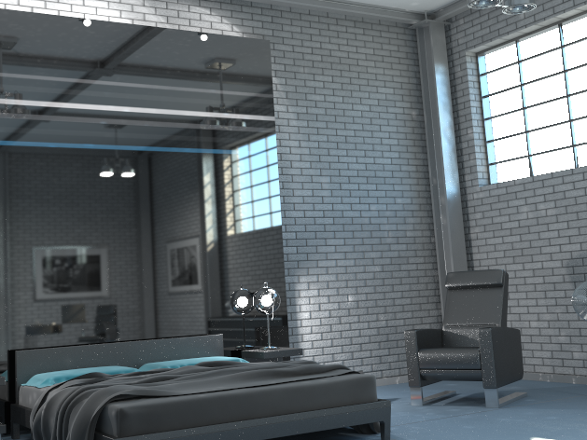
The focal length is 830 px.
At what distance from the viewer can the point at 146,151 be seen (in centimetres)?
733

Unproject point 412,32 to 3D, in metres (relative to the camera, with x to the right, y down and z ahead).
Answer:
(1.36, -2.14, 9.44)

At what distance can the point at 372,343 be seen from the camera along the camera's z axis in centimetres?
864

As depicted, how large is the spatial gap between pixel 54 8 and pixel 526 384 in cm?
562

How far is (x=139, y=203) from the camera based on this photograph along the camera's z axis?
7243 mm

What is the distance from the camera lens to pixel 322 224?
333 inches

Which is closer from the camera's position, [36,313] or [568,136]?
[36,313]

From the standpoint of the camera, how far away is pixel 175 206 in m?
7.43

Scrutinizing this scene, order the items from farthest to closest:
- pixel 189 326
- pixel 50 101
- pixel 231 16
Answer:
1. pixel 231 16
2. pixel 189 326
3. pixel 50 101

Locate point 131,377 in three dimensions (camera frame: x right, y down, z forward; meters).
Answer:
(-1.12, 1.08, 5.71)

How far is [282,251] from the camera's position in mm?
7994

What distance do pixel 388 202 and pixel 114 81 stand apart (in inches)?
130

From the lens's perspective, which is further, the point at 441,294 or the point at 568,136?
the point at 441,294

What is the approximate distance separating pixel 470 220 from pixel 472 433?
3.80m

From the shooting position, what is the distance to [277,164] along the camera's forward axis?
26.5ft

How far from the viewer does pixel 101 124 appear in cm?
712

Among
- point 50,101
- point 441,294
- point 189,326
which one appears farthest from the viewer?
point 441,294

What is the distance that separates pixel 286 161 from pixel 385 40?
201cm

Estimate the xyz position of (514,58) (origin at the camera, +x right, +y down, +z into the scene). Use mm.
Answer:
(2327, -1711, 8820)

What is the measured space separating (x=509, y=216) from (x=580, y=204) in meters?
0.87

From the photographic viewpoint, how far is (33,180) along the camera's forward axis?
6748 mm

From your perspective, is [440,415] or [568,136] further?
[568,136]

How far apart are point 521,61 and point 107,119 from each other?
4368mm
